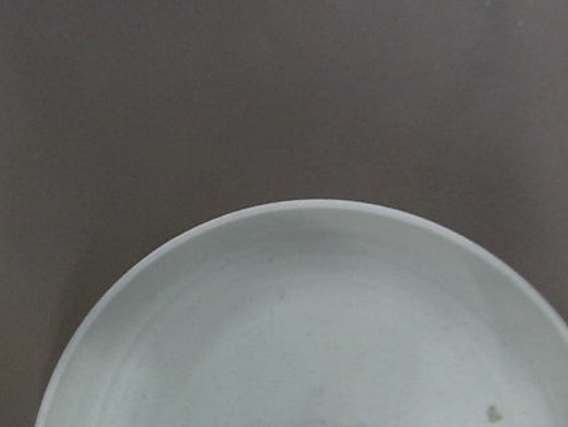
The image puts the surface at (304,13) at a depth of 23.5cm.
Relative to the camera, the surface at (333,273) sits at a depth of 22.4cm.
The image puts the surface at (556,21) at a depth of 22.0cm.
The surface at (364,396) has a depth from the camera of 22.2cm.
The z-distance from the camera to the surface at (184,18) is 24.2cm.
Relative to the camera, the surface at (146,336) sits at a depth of 22.8cm.
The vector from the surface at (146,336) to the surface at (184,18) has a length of 12.5cm.
